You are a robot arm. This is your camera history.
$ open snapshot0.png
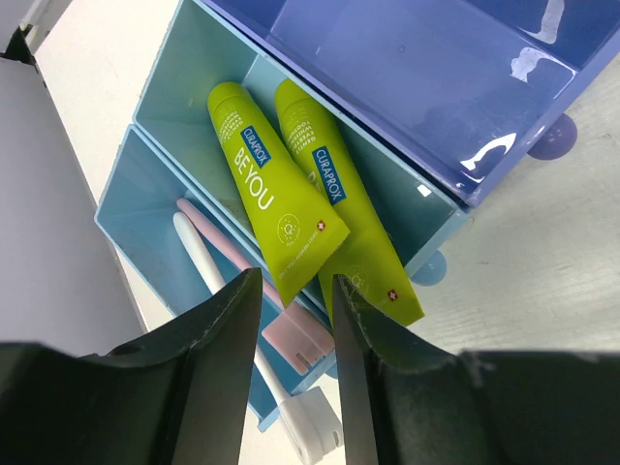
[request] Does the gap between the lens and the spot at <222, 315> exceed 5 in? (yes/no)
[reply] No
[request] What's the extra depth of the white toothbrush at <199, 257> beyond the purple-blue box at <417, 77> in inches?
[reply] 1.6 in
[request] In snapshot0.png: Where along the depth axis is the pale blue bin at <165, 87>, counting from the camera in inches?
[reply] 8.2 in
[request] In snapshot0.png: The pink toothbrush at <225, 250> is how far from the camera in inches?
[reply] 8.9 in
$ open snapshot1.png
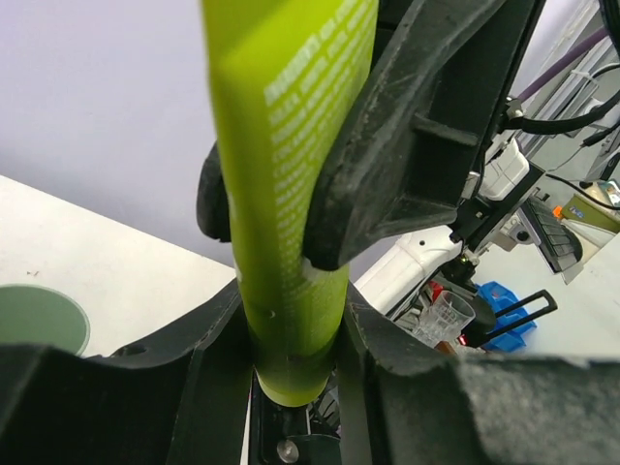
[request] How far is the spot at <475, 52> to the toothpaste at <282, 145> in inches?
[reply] 3.4 in
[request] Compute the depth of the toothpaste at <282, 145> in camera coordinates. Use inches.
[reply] 1.8 in
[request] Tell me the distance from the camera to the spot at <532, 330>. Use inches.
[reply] 93.5 in
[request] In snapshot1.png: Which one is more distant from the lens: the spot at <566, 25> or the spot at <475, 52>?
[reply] The spot at <566, 25>
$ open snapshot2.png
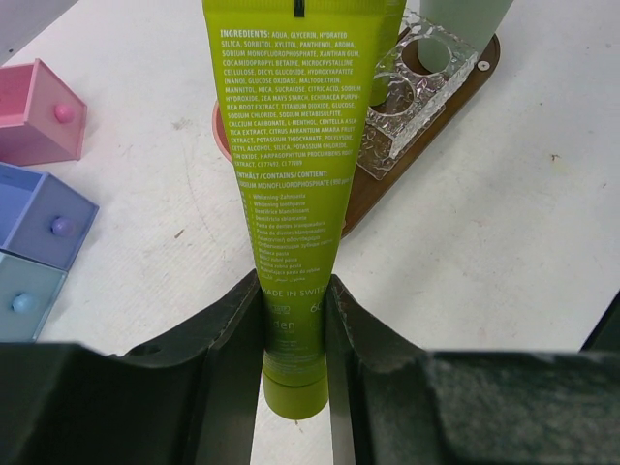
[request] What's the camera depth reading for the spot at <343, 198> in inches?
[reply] 4.4 in
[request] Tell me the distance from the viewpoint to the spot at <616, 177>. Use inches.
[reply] 13.8 in
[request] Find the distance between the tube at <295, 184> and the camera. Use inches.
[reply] 4.2 in
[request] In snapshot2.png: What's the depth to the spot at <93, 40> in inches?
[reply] 18.8 in
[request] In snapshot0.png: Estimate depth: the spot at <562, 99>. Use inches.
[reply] 4.5 in
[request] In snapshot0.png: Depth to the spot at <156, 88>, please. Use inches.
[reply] 8.1 in
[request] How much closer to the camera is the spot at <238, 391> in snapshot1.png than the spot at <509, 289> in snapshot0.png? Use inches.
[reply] 3.9 in
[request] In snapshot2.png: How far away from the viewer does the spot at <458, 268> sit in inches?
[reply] 13.5 in
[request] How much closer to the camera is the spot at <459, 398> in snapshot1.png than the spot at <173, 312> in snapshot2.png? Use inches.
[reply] 12.9 in
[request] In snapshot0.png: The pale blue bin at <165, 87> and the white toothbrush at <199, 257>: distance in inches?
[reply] 4.0 in
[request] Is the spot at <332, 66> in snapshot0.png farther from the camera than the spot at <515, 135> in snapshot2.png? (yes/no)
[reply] No
